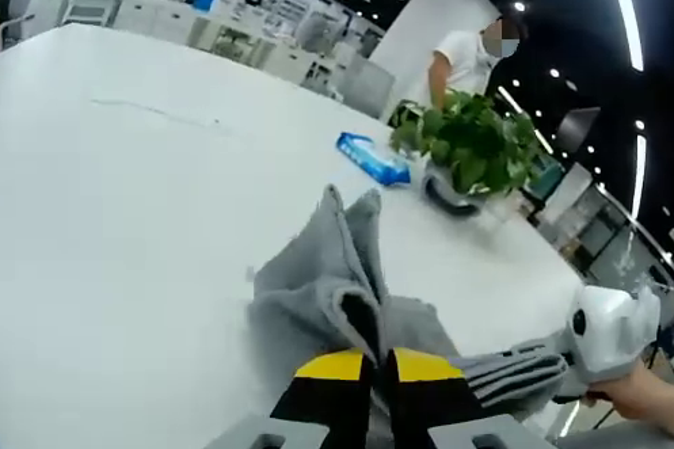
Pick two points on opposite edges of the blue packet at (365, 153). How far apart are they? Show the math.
Actual size ≈ 18.5 cm
Endpoints: (340, 135), (407, 184)
Apparent size = √((407 - 340)² + (184 - 135)²) = 83 px
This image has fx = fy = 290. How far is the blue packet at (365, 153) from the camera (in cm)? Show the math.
Distance from the camera = focal length × actual size / apparent size = 290 × 18.5 / 83 = 64.6 cm
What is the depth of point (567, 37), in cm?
249.3
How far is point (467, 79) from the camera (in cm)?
146.4
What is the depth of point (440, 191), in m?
0.67
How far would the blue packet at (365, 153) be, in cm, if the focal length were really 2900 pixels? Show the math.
Distance from the camera = focal length × actual size / apparent size = 2900 × 18.5 / 83 = 646.4 cm
